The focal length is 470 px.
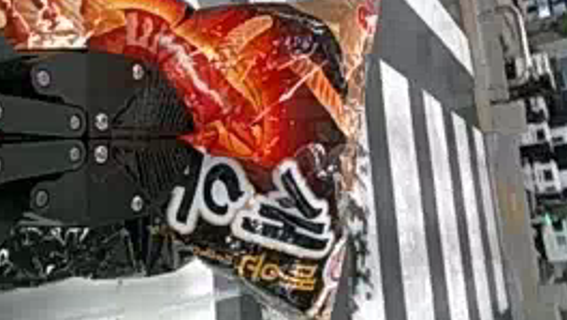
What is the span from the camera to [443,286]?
3673 millimetres

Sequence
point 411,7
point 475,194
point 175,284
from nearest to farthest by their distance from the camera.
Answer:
point 175,284 < point 411,7 < point 475,194

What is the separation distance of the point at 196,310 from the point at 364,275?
6.925ft

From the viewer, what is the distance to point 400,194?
10.613ft

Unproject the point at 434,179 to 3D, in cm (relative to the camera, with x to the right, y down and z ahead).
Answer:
(132.3, 16.9, 394.8)

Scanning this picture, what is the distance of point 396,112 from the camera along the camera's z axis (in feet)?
11.193

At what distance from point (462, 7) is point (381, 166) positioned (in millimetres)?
4273

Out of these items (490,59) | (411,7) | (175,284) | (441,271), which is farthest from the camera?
(490,59)

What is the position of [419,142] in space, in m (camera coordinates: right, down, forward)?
(1.127, -0.142, 3.735)

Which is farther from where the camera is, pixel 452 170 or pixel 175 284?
pixel 452 170

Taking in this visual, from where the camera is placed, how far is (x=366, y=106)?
2979 mm

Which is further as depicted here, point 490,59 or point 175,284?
point 490,59

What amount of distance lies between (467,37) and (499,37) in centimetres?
245.6

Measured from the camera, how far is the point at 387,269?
2.861 meters

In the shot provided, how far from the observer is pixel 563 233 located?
7.848m

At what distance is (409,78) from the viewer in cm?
379.7

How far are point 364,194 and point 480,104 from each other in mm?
4045

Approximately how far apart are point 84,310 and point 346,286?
6.793ft

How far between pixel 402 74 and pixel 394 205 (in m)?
1.173

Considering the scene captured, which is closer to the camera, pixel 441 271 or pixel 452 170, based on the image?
pixel 441 271

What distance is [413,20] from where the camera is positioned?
13.736 ft

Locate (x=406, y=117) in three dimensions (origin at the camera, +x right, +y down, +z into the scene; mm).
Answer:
(985, -342, 3607)

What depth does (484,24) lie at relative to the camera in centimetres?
692.2
